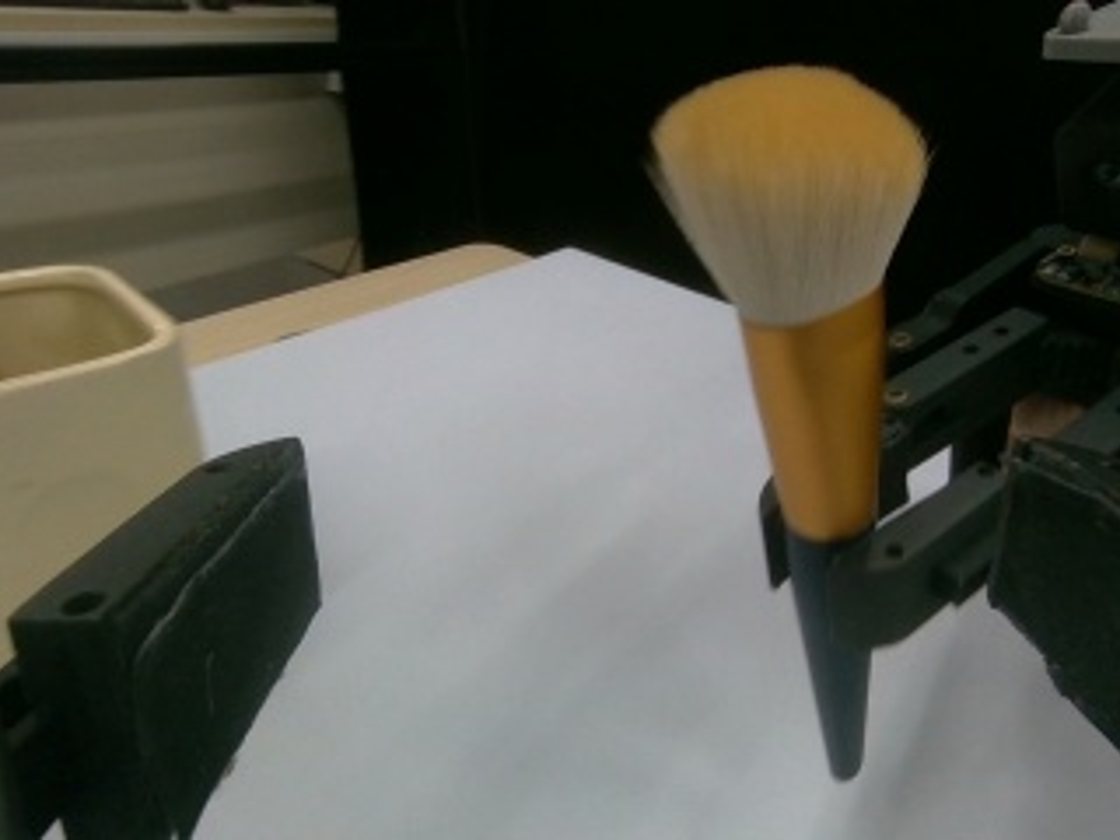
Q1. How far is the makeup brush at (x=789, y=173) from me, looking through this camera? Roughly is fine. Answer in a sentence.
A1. That's 9 centimeters.

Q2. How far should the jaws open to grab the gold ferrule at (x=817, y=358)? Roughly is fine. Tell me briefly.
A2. roughly 2 centimeters

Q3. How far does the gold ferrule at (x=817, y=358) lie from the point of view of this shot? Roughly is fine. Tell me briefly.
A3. Estimated at 11 centimeters.

